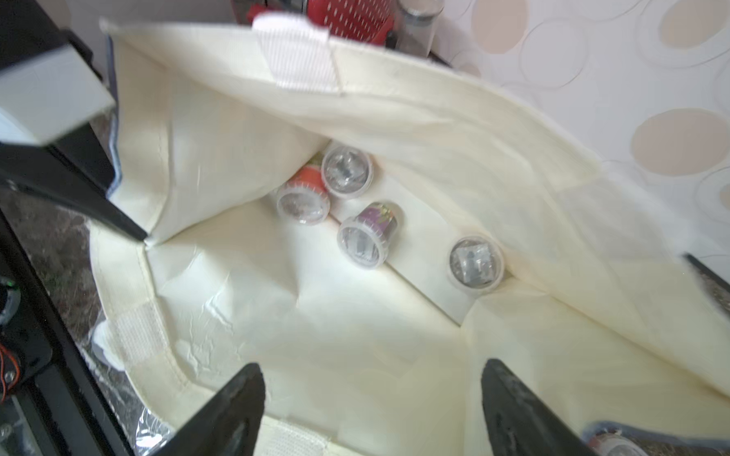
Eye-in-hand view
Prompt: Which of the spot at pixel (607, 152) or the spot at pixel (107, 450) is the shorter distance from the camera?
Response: spot at pixel (107, 450)

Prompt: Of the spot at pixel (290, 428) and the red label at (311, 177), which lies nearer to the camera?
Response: spot at pixel (290, 428)

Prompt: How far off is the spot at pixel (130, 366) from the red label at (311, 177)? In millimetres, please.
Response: 240

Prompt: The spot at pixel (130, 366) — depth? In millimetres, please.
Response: 205

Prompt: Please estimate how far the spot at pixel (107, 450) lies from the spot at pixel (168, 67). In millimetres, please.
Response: 373

